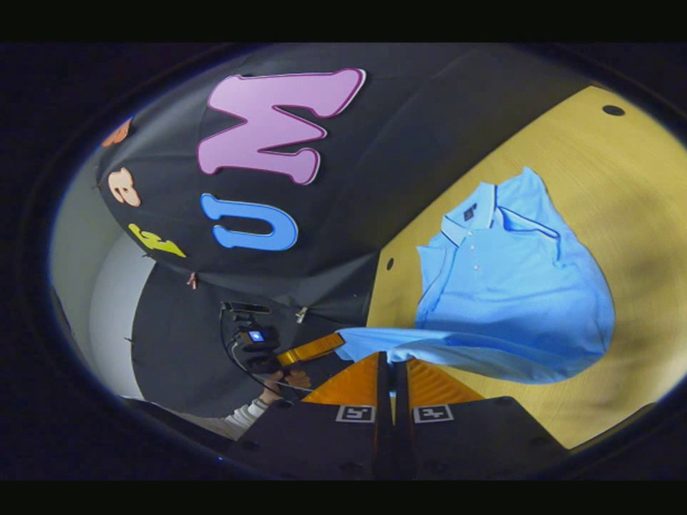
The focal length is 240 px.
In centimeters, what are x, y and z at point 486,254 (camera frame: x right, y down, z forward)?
(23.8, -0.6, 32.8)

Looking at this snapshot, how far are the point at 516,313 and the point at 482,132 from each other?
0.418m

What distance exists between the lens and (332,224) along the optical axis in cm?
70.2

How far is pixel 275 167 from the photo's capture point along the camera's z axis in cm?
49.8

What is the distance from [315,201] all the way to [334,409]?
596 mm

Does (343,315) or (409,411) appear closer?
(409,411)

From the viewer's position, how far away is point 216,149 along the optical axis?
1.424ft

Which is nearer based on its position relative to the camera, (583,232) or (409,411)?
(409,411)

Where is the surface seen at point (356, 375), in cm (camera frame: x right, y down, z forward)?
(0.3, 6.5, 9.8)

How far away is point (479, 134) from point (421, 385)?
1.721 feet

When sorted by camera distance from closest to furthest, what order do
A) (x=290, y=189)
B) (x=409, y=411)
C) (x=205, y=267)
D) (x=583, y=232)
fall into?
(x=409, y=411) < (x=583, y=232) < (x=290, y=189) < (x=205, y=267)

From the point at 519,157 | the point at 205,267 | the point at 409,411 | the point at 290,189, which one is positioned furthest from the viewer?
the point at 205,267

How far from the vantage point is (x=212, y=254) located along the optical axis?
829mm

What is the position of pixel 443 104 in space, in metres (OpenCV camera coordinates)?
(0.167, -0.332, 0.311)

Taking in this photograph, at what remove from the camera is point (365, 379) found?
0.306 feet

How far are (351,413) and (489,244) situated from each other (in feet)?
1.212

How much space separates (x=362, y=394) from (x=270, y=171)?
0.556 m

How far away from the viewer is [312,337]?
1159 mm

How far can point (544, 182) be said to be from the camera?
0.770 feet

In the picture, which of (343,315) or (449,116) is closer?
(449,116)

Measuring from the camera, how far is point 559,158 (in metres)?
0.203

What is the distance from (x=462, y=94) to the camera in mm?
278
